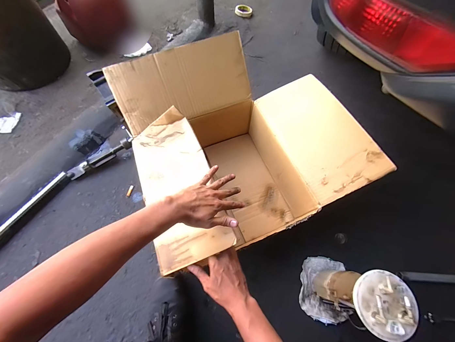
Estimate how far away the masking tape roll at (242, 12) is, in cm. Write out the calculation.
Edges: (234, 11), (252, 11)
Real size ≈ 10.9 cm
Apparent size = 252 - 234 = 18 px
Focal length ≈ 210 px
Distance = focal length * real size / apparent size = 210 * 10.9 / 18 = 127.2 cm
